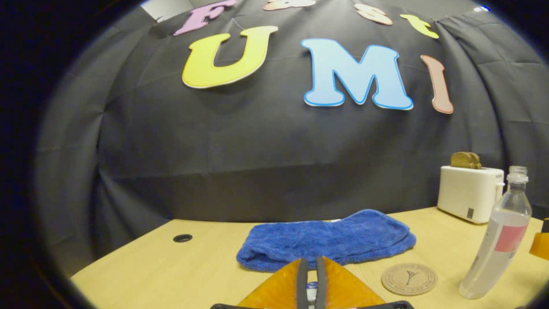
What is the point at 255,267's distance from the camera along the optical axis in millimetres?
282

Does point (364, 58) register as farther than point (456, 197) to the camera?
Yes

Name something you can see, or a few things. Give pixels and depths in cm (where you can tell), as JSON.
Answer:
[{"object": "white teapot lid", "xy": [311, 293]}, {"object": "folded blue towel", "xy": [326, 239], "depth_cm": 33.2}, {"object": "round cork coaster", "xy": [409, 279], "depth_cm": 16.0}, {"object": "bottle", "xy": [498, 243]}, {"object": "wooden table", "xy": [170, 289]}]

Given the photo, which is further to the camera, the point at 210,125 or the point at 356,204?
the point at 210,125

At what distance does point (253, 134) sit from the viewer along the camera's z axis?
56.2cm

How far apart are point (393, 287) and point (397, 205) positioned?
1.375 ft

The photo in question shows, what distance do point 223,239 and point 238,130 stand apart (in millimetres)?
362

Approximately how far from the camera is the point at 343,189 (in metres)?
0.523

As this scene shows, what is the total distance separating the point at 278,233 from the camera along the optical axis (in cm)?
39.8

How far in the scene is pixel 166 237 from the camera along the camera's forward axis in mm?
432

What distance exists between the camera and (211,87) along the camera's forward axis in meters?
0.581

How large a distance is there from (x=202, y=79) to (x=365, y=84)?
0.550 metres

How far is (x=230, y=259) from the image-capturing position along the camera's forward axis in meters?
0.326

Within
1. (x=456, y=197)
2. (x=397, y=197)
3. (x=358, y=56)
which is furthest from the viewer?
(x=358, y=56)

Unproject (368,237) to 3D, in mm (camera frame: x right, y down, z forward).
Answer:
(189, 193, 308)

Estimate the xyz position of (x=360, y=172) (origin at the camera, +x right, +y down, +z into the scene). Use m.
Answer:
(0.262, 0.058, 0.518)

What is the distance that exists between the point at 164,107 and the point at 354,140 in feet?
2.208

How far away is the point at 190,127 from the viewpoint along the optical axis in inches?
22.82
